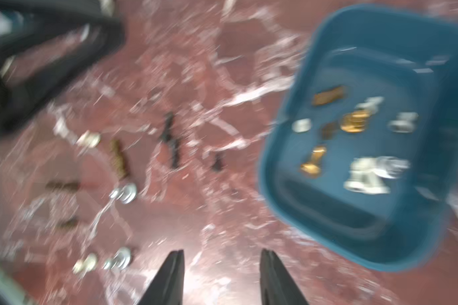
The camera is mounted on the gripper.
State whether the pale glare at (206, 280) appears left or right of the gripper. left
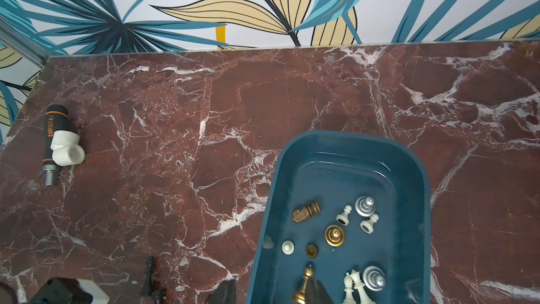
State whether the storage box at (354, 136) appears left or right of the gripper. right
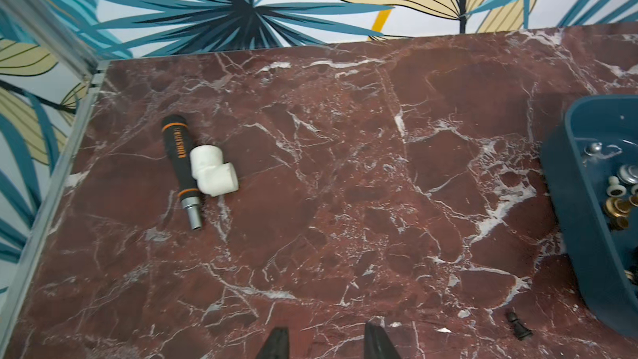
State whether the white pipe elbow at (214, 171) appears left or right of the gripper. left
